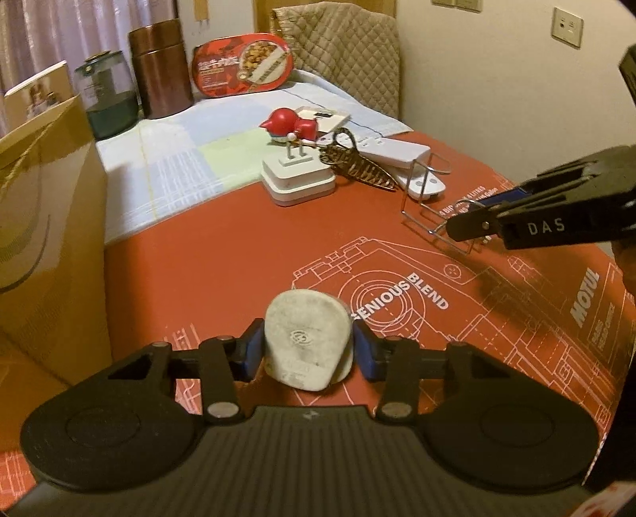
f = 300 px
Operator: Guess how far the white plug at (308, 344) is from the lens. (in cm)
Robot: 13.4 centimeters.
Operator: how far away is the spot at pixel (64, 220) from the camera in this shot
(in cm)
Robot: 15.3 centimeters.
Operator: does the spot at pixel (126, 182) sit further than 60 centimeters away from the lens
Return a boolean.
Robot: False
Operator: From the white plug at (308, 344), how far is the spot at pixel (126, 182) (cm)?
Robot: 32.5 centimeters.
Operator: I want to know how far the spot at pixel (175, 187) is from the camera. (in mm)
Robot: 304 millimeters.
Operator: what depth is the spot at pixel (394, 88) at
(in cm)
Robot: 81.3 centimeters.
